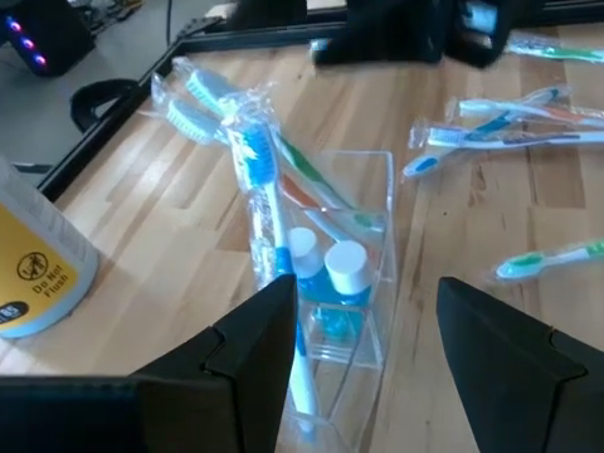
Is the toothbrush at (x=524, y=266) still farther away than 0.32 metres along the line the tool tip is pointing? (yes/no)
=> No
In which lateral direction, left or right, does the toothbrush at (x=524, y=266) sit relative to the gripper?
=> right
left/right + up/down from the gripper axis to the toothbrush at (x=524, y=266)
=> 0.121 metres to the right, then 0.062 metres down
